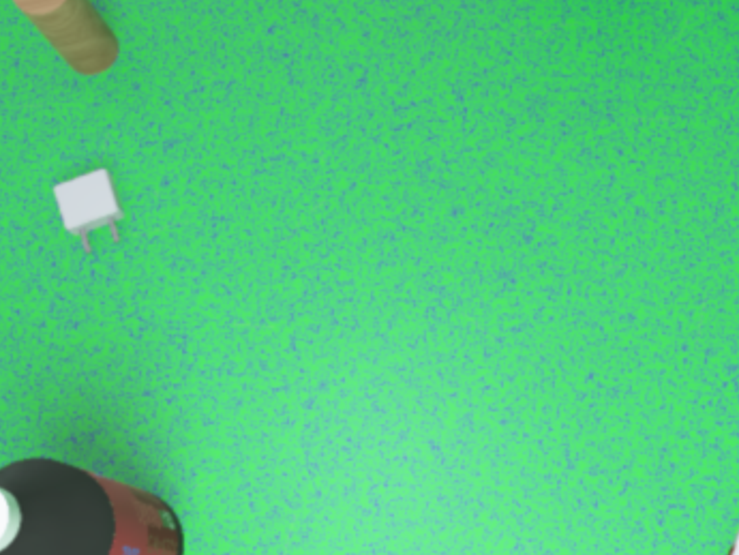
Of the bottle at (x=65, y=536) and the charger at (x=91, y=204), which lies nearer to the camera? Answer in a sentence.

Of the bottle at (x=65, y=536) and the charger at (x=91, y=204), the shallower in depth is the bottle.

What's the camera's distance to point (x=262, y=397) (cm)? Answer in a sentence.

By my estimate, point (x=262, y=397) is 78.7 centimeters from the camera.

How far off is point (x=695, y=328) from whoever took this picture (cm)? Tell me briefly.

The distance between the lens and point (x=695, y=328) is 75.9 centimeters.

